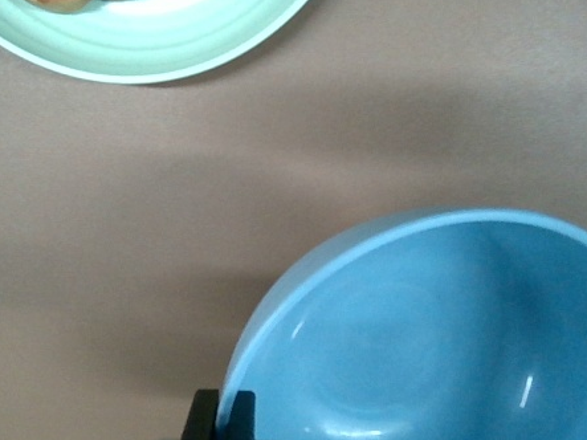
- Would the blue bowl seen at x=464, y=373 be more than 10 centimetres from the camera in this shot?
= yes
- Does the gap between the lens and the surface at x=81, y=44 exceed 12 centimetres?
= yes
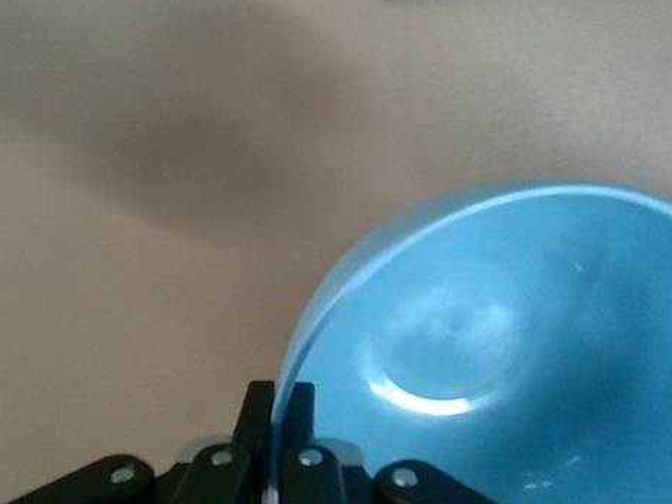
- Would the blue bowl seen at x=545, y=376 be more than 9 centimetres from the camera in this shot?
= yes
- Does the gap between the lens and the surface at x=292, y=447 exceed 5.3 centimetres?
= yes
